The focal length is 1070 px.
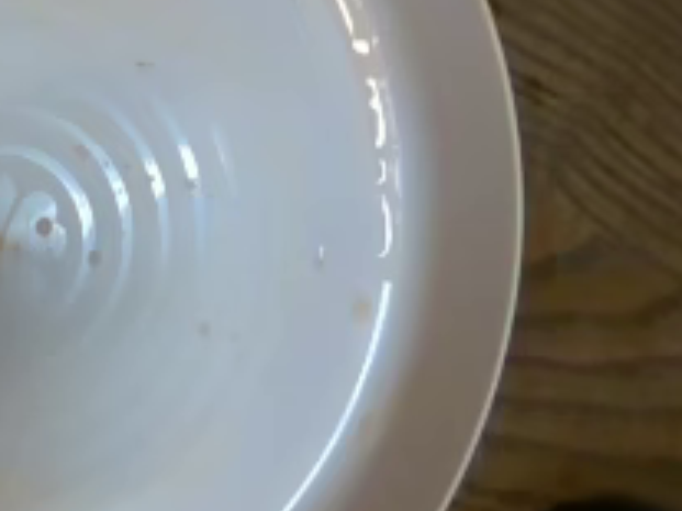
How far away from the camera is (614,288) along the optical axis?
264 mm

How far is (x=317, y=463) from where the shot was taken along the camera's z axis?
21.2 centimetres

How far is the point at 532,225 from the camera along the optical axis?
24.9 cm

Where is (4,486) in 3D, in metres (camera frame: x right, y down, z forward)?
(-0.060, 0.042, 0.187)

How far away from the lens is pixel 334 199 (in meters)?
0.207

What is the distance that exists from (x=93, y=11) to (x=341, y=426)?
0.303ft

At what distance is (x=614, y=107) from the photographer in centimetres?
25.6

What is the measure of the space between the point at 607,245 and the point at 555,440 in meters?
0.046

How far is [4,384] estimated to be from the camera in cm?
18.4

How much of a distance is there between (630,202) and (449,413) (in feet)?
0.270

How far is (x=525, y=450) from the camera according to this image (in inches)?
10.12

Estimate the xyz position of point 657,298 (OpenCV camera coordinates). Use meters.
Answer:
(0.073, 0.010, 0.271)

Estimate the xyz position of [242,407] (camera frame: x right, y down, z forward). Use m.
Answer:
(-0.020, 0.029, 0.206)

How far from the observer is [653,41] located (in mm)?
259

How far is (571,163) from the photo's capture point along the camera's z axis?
0.252 m

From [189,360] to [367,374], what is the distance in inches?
1.42
